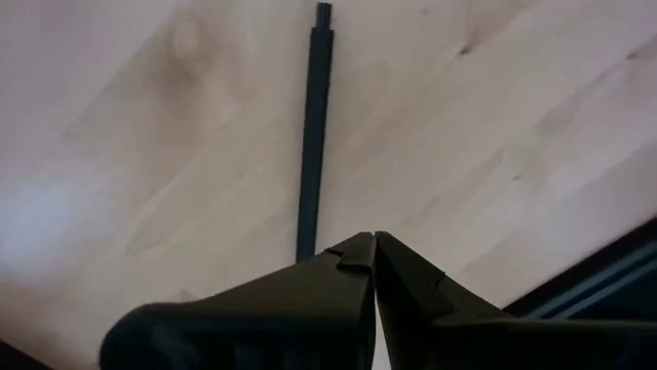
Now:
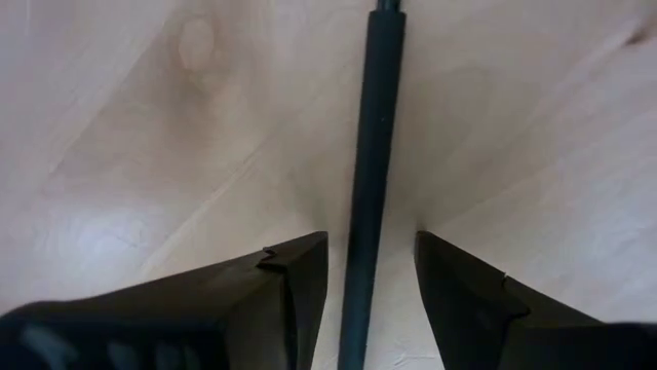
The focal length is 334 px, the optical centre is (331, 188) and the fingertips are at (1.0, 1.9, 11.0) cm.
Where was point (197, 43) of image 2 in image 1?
[188, 39]
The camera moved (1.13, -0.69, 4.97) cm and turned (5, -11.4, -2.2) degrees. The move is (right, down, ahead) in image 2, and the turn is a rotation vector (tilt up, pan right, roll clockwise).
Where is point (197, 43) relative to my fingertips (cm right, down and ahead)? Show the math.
In image 1: (188, 39)
Lens distortion: small
With the camera's turn undone = (188, 39) rotated by (-5, 11.4, 2.2) degrees = (269, 77)
Shift in x = 269 - 197 = 72 px
Pixels from centre = 269 - 331 = -62 px
Depth = (focal length · move right - pixels from centre · move ahead) / shift = (334 · 1.13 - (-62) · 4.97) / 72 = (377.42 - (-308.14)) / 72 = 685.56 / 72 = 9.5 cm
Right of the camera = (x - centre x) · depth / focal length = (197 - 331) · 9.5 / 334 = -3.8 cm
Down from the camera = (y - centre y) · depth / focal length = (43 - 188) · 9.5 / 334 = -4.1 cm
Offset = (right, down, depth) - fingertips = (-3.8, -4.1, 9.5) - (1.0, 1.9, 11.0) = (-4.8, -6.0, -1.5) cm
Would the fingertips close on that exact spot? no
